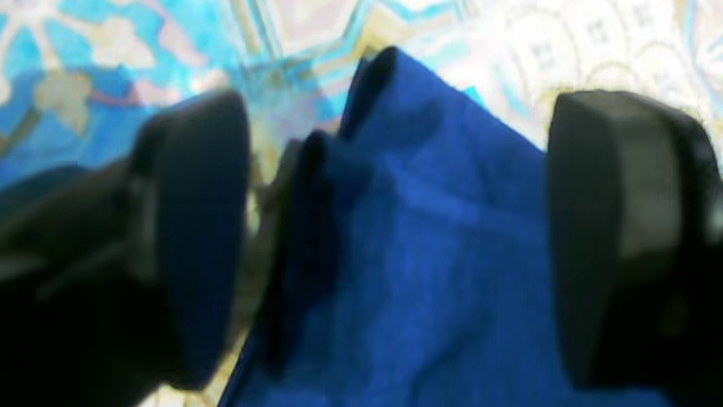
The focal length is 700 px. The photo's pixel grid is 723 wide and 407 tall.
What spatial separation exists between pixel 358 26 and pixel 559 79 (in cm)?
8.0

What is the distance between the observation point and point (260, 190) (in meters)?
0.192

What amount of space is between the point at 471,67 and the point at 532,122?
3.0 centimetres

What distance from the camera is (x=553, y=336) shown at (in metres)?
0.216

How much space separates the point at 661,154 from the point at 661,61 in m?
0.213

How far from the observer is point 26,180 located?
0.555ft

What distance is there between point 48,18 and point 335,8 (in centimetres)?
7.5

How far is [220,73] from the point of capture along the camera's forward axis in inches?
7.47

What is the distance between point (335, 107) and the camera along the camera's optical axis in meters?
0.204

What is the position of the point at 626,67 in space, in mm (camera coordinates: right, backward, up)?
(101, -258, 52)

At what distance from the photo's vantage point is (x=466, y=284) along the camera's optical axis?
0.206 m

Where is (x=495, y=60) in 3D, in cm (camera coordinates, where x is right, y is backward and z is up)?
(4.5, -23.0, 4.8)

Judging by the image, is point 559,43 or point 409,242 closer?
point 409,242

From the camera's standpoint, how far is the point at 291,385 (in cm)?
18.8

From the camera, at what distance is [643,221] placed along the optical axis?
0.076 metres

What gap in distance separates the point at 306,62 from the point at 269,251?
5.4cm

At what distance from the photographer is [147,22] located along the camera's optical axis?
0.182 meters

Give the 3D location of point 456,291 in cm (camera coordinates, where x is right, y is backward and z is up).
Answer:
(2.8, -20.4, -2.5)

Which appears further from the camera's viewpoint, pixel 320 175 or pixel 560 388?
pixel 560 388
